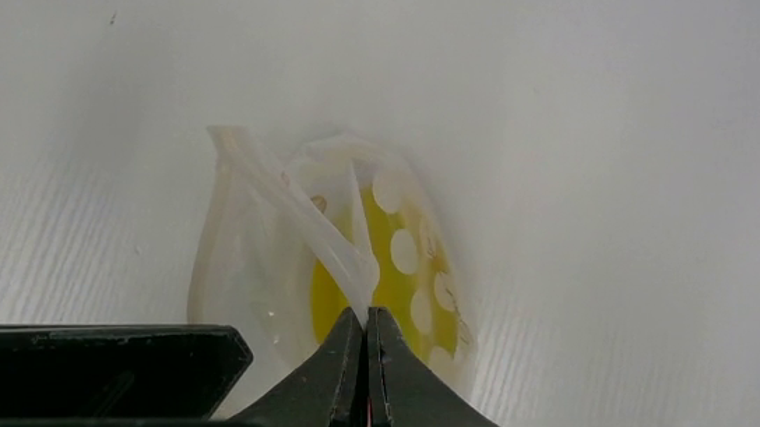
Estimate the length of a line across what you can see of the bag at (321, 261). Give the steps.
Real span ≈ 12.4 cm
Edge pixels: (194, 271), (446, 252)
Apparent span = √((446 − 194)² + (271 − 252)²) = 253 px
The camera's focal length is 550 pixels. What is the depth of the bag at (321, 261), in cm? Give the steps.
Depth = focal length × real span / apparent span = 550 × 12.4 / 253 = 27.0 cm
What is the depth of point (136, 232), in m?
0.263
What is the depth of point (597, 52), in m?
0.296
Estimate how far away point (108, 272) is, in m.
0.260
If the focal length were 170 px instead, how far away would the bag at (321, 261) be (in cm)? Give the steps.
Depth = focal length × real span / apparent span = 170 × 12.4 / 253 = 8.3 cm
